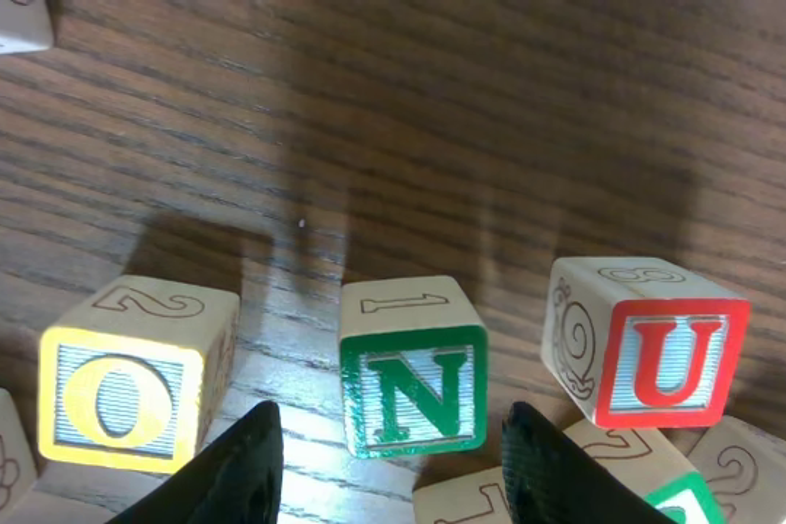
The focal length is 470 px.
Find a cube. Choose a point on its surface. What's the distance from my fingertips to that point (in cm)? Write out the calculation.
Where the fingertips would meet: pixel (384, 429), depth: about 9.5 cm
Cube: pixel (412, 332), depth: about 9.1 cm
Ahead = object depth - fingertip depth = 9.1 - 9.5 = -0.4 cm
Right of the fingertips: about 0.5 cm
Down from the fingertips: about -2.0 cm
Straight-line distance = sqrt(ahead^2 + right^2 + down^2) = sqrt((-0.4)^2 + 0.5^2 + (-2.0)^2) = 2.1 cm
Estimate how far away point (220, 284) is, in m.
0.116
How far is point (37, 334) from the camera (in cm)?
11.6
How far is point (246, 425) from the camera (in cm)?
8.3
